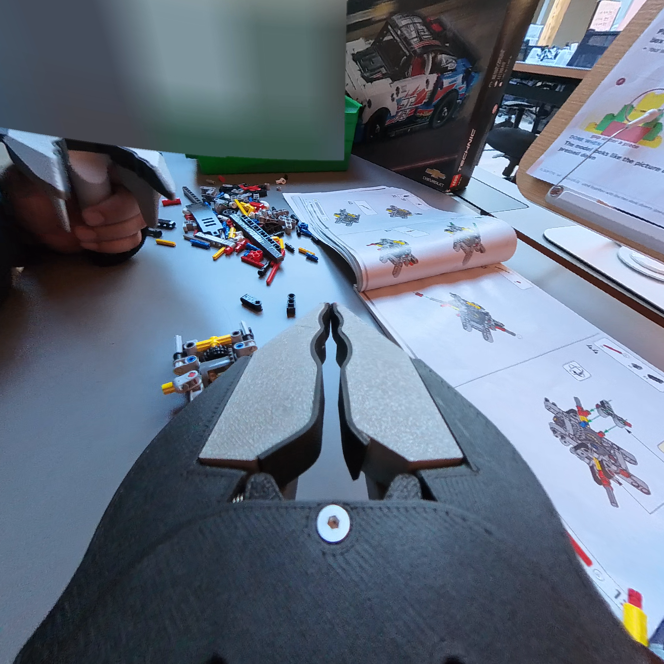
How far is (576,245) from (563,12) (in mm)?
7315

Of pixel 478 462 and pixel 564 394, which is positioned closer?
pixel 478 462

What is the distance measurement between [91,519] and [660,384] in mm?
394

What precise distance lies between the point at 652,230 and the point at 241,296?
0.383 metres

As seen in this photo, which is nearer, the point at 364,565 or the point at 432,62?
the point at 364,565

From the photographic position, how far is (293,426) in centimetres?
7.2

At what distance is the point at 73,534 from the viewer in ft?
0.456

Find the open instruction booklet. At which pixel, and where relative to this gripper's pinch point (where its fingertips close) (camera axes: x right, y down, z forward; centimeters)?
[485, 323], offset (14.3, 0.6, 10.6)

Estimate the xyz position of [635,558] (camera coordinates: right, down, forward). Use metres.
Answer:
(0.155, 0.116, 0.143)

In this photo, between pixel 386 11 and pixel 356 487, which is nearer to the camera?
pixel 356 487

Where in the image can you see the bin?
(273, 163)

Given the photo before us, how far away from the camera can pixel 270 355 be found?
9.7 cm

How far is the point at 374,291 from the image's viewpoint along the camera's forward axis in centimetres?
28.4

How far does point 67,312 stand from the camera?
0.243m

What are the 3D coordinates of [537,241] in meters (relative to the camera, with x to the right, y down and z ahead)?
(0.287, -0.126, 0.389)

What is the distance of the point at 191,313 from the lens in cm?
25.2

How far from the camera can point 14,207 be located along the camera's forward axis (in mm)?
248

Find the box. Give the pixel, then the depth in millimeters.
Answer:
[431, 90], 445 millimeters

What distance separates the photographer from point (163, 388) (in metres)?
0.179
